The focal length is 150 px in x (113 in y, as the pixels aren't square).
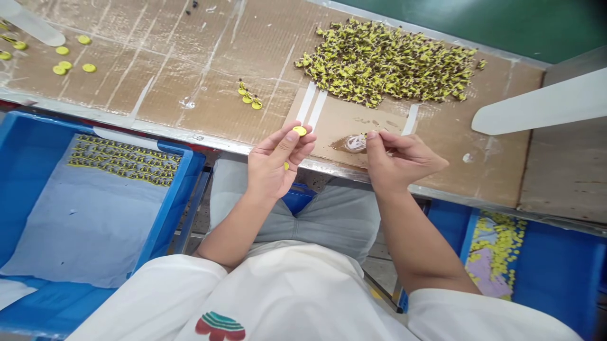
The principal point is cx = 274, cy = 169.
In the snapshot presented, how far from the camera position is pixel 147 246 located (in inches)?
13.76

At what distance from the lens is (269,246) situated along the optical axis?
33.1 centimetres

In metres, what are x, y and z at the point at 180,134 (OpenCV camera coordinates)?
(-0.164, -0.080, 0.258)

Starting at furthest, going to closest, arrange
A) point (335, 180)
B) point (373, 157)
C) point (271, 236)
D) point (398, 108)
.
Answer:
point (335, 180) → point (271, 236) → point (398, 108) → point (373, 157)

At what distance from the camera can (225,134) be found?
0.853 ft

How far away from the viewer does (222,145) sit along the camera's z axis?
26.1cm

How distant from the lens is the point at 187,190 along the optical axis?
1.507 ft

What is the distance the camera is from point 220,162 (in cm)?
40.0

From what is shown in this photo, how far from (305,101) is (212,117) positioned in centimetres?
17.1

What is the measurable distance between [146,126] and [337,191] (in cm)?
46.8

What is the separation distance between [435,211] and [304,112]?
64.0 cm

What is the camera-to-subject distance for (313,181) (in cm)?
99.4

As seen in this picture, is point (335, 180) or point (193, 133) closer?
point (193, 133)

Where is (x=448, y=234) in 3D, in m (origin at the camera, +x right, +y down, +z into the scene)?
(0.541, 0.267, 0.461)

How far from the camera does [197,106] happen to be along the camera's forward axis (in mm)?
260

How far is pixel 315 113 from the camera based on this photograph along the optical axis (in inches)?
10.66

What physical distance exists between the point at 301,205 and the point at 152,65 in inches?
24.89

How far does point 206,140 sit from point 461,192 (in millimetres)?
498

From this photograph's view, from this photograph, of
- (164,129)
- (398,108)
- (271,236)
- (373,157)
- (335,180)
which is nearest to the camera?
(373,157)

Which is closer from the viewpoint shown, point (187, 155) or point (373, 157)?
point (373, 157)

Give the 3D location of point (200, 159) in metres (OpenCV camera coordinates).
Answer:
(-0.229, -0.043, 0.460)

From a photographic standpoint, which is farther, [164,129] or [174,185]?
[174,185]

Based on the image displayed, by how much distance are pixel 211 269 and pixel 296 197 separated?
0.399 m
